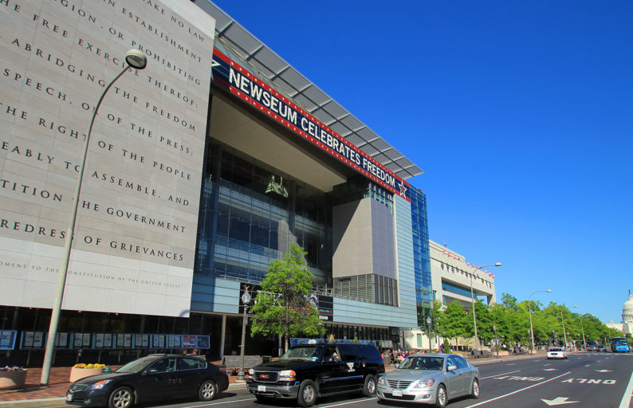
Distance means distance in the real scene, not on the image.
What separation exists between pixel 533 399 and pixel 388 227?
124ft

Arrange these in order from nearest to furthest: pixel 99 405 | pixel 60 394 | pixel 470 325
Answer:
pixel 99 405, pixel 60 394, pixel 470 325

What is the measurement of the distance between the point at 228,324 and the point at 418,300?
31064mm

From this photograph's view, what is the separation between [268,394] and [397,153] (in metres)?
45.2

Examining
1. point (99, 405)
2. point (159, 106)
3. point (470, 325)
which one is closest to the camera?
point (99, 405)

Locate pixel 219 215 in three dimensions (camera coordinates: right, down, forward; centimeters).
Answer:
(-929, 114, 3783)

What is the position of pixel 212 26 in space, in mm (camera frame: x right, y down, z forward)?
(-8303, -14019, 32150)

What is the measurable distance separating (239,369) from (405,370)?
438 inches

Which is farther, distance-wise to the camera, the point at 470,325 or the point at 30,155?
the point at 470,325

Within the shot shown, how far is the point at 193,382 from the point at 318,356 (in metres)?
4.10

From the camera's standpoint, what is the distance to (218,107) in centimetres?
3513

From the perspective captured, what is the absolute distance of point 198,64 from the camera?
30.2 metres

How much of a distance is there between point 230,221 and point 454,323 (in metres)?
35.4

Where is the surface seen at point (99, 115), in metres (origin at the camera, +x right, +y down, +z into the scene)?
(-12.92, -5.20, 23.49)

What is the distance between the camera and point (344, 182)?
51280 millimetres

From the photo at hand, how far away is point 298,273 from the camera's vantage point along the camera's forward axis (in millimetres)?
27081

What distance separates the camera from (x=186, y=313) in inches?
992

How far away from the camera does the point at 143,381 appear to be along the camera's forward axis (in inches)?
438

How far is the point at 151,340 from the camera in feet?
81.3

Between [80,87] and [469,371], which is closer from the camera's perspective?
[469,371]

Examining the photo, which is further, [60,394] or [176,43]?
[176,43]

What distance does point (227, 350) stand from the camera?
111ft

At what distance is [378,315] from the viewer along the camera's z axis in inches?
1832
